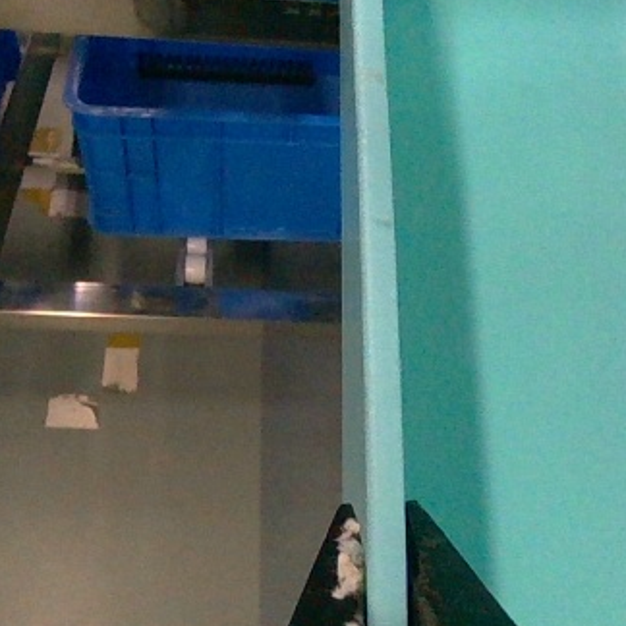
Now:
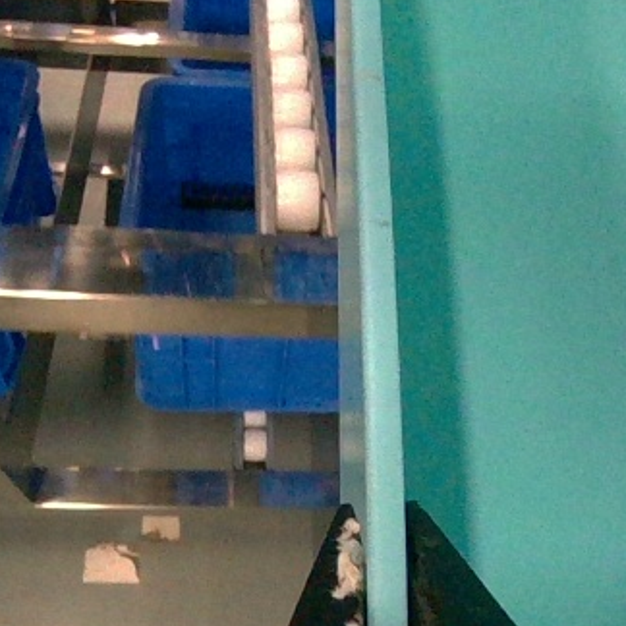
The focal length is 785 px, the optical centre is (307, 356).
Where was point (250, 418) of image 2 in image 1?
[191, 245]
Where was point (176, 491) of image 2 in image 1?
[127, 301]
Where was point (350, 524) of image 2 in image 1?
on the gripper
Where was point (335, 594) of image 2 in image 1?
on the gripper
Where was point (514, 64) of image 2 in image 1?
out of view
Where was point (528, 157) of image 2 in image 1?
out of view
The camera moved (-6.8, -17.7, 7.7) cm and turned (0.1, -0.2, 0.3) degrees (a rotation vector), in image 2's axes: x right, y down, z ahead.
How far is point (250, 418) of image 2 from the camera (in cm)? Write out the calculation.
Match in image 1: (191, 245)
Lens distortion: small
Without the rotation = (191, 245) rotated by (-0.1, 0.2, -0.3) degrees = (193, 247)
Parallax in y = 247 - 418 = -171 px
Pixels from centre = 247 - 356 = -109 px
Depth = (focal length × move down - pixels from centre × move ahead) / parallax = (785 × (-17.7) - (-109) × 7.7) / (-171) = (-13894.5 - (-839.3)) / (-171) = -13055.2 / (-171) = 76.3 cm
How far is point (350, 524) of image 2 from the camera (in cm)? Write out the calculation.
Match in image 1: it moves with the camera, so can't triangulate
Depth by eye ≈ 8.7 cm
